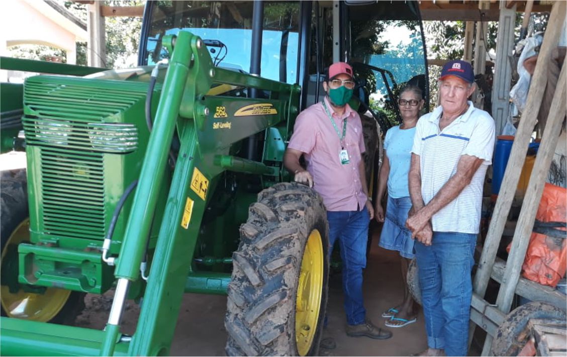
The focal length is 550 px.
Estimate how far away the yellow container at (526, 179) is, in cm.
375.6
